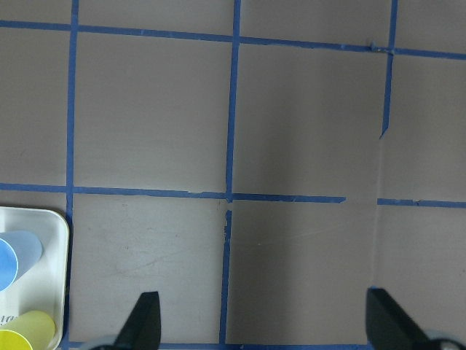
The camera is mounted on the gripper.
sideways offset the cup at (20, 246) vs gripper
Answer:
left by 30.1 cm
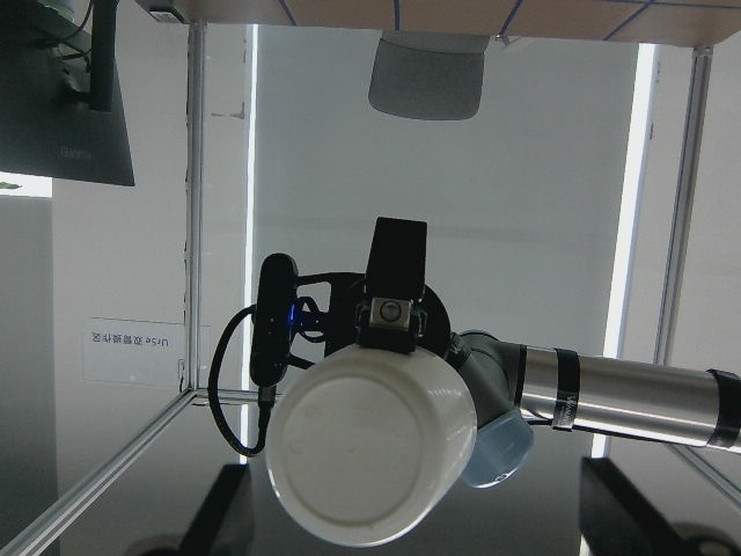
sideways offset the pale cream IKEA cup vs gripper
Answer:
left by 1.2 cm
